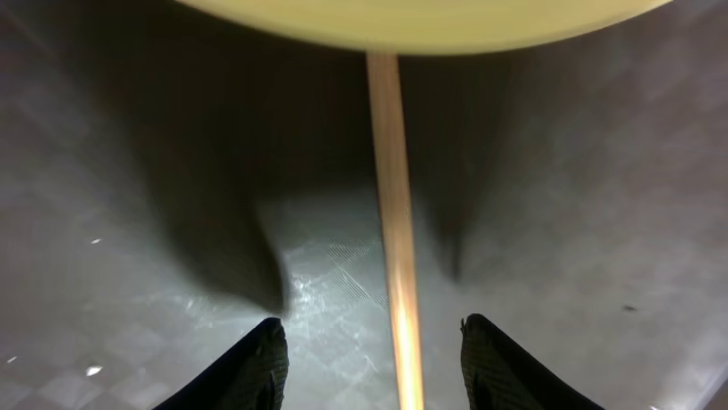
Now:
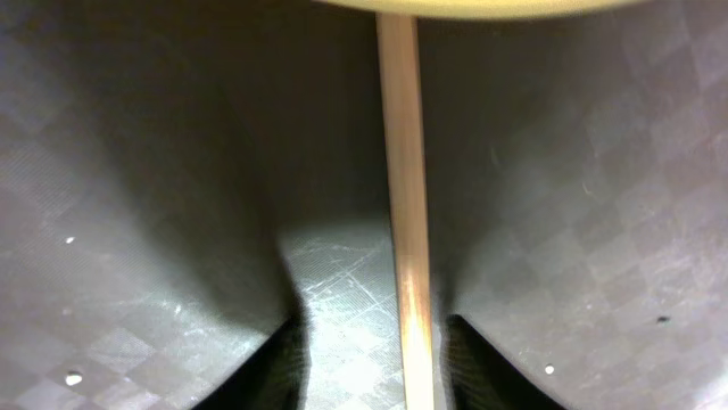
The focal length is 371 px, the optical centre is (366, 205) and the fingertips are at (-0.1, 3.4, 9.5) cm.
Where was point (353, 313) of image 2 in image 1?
[347, 306]
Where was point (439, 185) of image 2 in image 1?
[421, 190]
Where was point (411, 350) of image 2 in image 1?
[401, 339]
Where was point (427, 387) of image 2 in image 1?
[416, 374]
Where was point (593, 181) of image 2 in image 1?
[557, 185]
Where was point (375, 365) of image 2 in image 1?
[369, 356]
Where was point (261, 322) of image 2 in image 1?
[264, 316]
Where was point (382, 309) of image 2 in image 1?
[374, 302]
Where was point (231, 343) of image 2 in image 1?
[237, 335]
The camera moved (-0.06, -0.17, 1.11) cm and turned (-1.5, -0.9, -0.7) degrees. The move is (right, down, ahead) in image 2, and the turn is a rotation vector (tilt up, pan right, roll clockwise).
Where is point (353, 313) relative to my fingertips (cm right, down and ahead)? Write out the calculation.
Same point in image 1: (347, 306)
Lens distortion: small
Without the rotation = (347, 306) rotated by (1.5, 0.9, 0.7) degrees = (352, 295)
Disparity in y = 295 - 313 = -18 px
Pixels from centre = 295 - 205 = 90 px
Depth = (focal length · move down - pixels from centre · move ahead) / disparity = (371 · (-0.17) - 90 · 1.11) / (-18) = (-63.07 - 99.9) / (-18) = -162.97 / (-18) = 9.1 cm
Right of the camera = (x - centre x) · depth / focal length = (353 - 366) · 9.1 / 371 = -0.3 cm
Down from the camera = (y - centre y) · depth / focal length = (313 - 205) · 9.1 / 371 = 2.6 cm
From the fingertips = (right, down, depth) - fingertips = (-0.3, 2.6, 9.1) - (-0.1, 3.4, 9.5) = (-0.2, -0.8, -0.4) cm
Between the fingers? yes
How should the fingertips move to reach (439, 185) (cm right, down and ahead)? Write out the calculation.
Same point in image 1: (421, 190)
Lens distortion: small
Without the rotation = (421, 190) rotated by (1.5, 0.9, 0.7) degrees = (427, 181)
Disparity in x = 427 - 439 = -12 px
Pixels from centre = 427 - 366 = 61 px
Depth = (focal length · move right - pixels from centre · move ahead) / disparity = (371 · (-0.06) - 61 · 1.11) / (-12) = (-22.26 - 67.71) / (-12) = -89.97 / (-12) = 7.5 cm
Right of the camera = (x - centre x) · depth / focal length = (439 - 366) · 7.5 / 371 = 1.5 cm
Down from the camera = (y - centre y) · depth / focal length = (185 - 205) · 7.5 / 371 = -0.4 cm
From the fingertips = (right, down, depth) - fingertips = (1.5, -0.4, 7.5) - (-0.1, 3.4, 9.5) = (1.6, -3.8, -2.0) cm
Between the fingers? no
